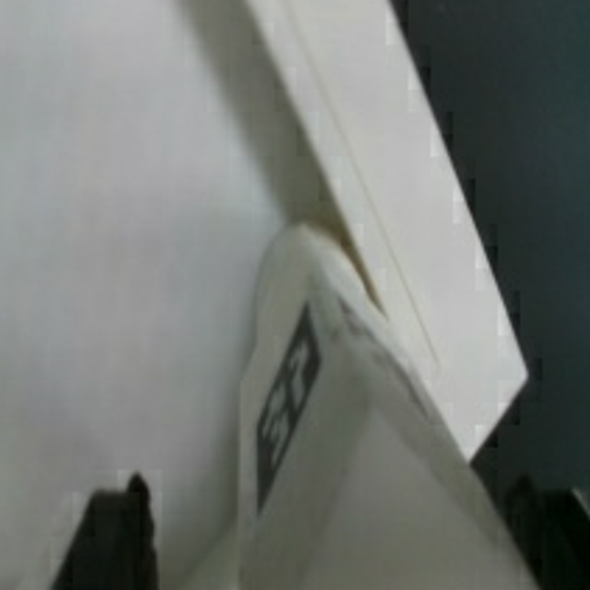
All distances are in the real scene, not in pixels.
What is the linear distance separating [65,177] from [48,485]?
0.058 meters

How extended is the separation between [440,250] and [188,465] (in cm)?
9.1

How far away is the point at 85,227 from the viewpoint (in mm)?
137

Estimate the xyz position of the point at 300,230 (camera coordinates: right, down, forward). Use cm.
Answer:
(0.2, -1.1, 13.0)

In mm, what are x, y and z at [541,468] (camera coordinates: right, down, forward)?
(93, 37, 167)

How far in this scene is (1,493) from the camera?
0.148 metres

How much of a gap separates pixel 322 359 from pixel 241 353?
0.077 meters

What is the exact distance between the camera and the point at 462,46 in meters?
0.142

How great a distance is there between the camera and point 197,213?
5.50 inches

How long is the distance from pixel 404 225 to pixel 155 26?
0.079 meters

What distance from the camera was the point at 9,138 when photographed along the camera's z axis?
132 millimetres

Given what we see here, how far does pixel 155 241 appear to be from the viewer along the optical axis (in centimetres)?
14.0

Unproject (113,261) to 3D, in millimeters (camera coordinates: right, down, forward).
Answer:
(-57, -6, 139)

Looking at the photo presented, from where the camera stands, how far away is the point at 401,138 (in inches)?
4.57

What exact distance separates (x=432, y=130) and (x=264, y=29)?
46 mm

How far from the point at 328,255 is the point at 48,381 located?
0.311ft

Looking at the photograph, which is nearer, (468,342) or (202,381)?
(468,342)

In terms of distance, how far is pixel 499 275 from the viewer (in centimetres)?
15.4

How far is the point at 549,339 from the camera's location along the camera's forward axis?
160mm
